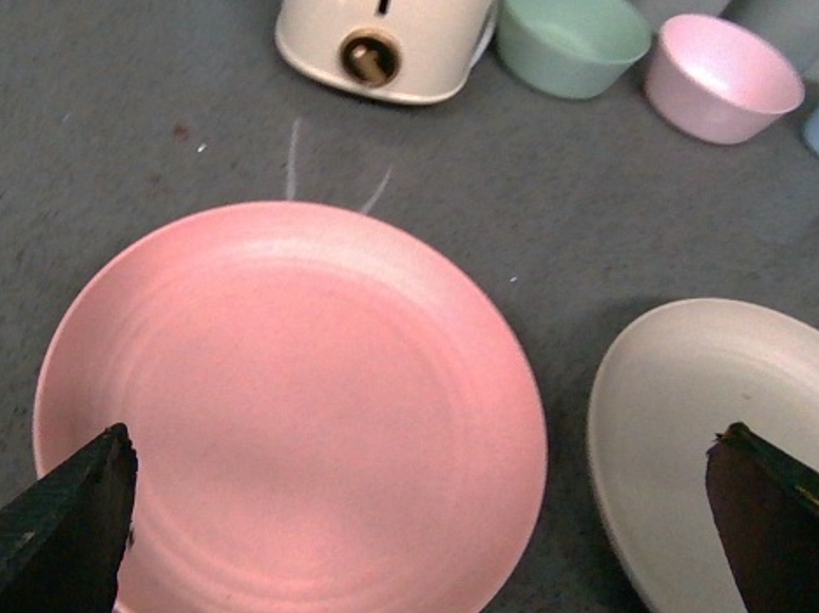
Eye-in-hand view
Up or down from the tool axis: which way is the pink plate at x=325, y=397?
Down
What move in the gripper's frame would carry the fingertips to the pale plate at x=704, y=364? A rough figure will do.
Right by 19 centimeters, down by 16 centimeters, forward by 25 centimeters
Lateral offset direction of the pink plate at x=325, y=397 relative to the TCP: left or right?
Left
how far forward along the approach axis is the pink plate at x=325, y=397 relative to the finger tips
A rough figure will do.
19 centimeters
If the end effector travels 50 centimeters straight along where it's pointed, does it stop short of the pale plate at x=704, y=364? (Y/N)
N
